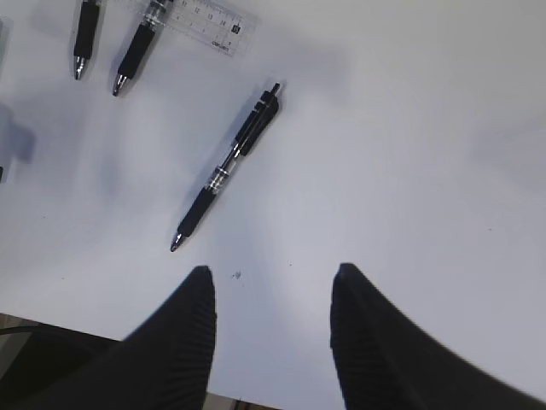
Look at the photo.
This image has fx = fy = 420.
**Compared with the surface at x=317, y=182, is the surface at x=435, y=364 farther from the camera? Reply YES or NO.**
NO.

**The surface at x=279, y=98 is how far from the camera? A rough figure will do. Reply in plain English.**
The range from the camera to the surface at x=279, y=98 is 31 cm.

**Camera-to-surface at x=377, y=278 range? A rough figure will do. Reply in plain English.**
From where the picture was taken, the surface at x=377, y=278 is about 32 cm away.

**the depth at the surface at x=333, y=137? A rough figure will do. Reply in plain English.**
Measured from the camera, the surface at x=333, y=137 is 31 cm away.

**Please report the distance between the lens and the surface at x=460, y=287. A rough figure will do. Reply in plain English.**
The distance from the camera to the surface at x=460, y=287 comes out to 32 cm.

